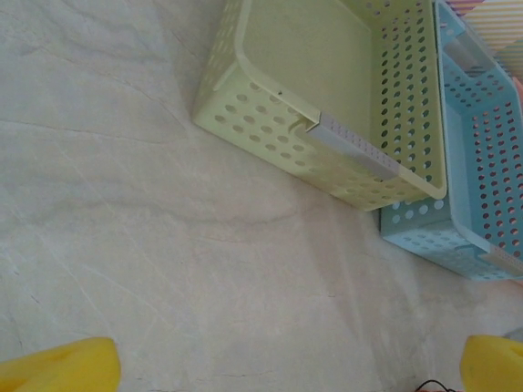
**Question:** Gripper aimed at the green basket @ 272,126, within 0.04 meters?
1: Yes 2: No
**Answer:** 1: Yes

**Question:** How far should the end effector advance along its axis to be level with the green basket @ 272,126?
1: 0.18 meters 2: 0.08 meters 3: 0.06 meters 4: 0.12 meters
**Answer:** 1: 0.18 meters

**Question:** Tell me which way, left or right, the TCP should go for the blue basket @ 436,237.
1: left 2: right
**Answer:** 2: right

